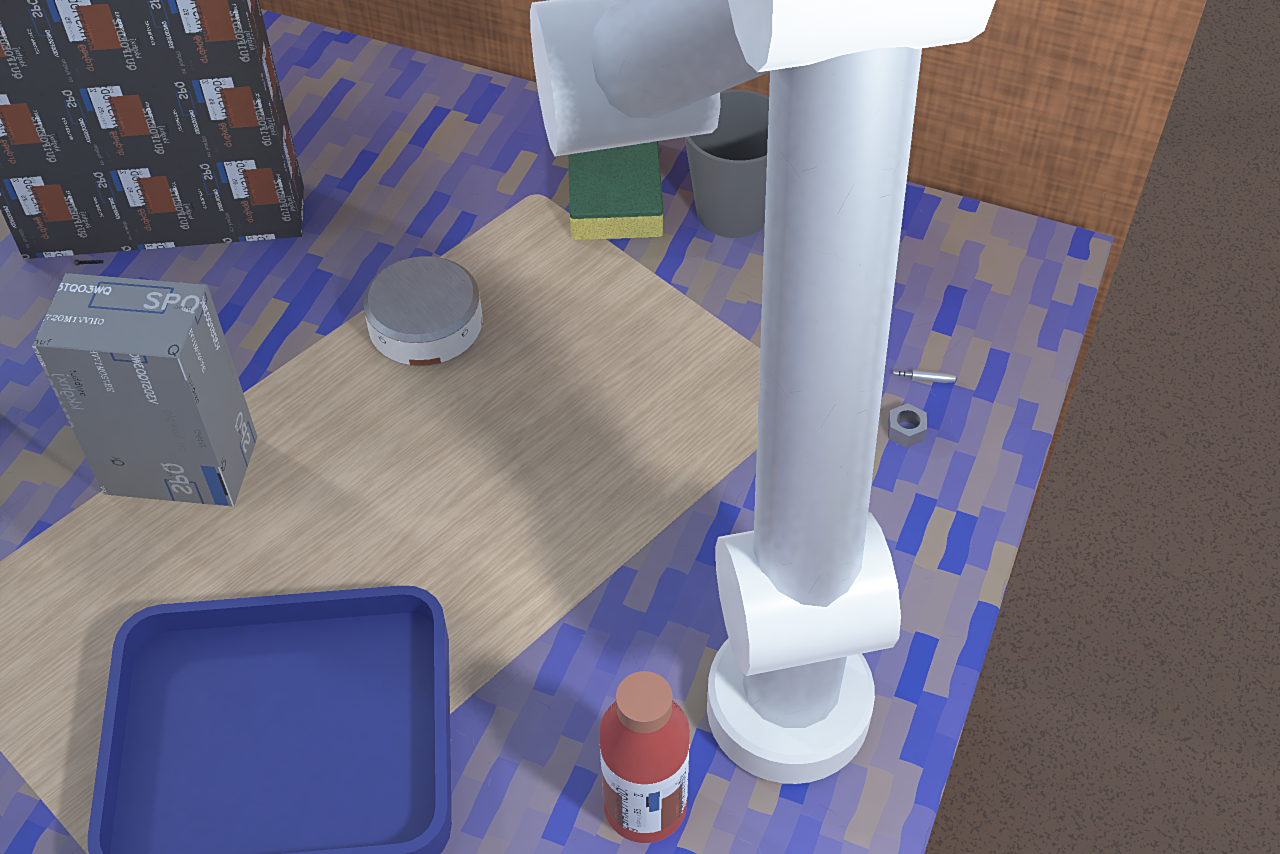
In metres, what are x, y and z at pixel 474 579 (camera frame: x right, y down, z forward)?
(-0.110, 0.101, 1.035)

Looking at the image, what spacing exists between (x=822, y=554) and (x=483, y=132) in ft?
2.086

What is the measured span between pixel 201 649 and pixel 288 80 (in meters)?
0.559

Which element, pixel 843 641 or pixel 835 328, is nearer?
pixel 835 328

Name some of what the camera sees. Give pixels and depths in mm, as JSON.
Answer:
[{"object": "nut", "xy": [910, 417], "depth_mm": 1109}, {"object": "plug", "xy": [927, 376], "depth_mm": 1131}]

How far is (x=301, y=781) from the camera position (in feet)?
3.101

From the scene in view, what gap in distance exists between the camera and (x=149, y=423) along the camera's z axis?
1004 millimetres

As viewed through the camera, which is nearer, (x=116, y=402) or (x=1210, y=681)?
(x=116, y=402)

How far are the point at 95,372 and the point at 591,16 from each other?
40.7 cm

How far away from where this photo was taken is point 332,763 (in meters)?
0.952

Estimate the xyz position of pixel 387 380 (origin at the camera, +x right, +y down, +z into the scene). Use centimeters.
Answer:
(-18.4, -3.4, 114.0)

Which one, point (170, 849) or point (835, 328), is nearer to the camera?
point (835, 328)

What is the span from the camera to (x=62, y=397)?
39.08 inches

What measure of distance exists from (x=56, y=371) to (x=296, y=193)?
304mm

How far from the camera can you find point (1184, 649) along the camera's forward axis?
1.921 m

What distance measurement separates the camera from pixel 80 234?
1.202 m

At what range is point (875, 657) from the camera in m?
0.998

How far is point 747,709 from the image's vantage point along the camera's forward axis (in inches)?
36.92
